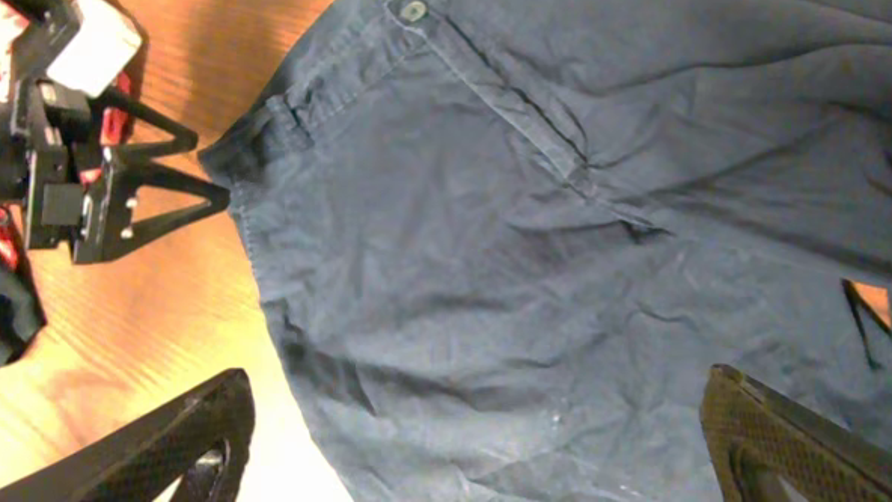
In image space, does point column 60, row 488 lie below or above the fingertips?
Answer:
below
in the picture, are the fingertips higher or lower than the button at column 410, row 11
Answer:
lower
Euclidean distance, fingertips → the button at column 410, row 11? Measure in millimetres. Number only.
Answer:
310
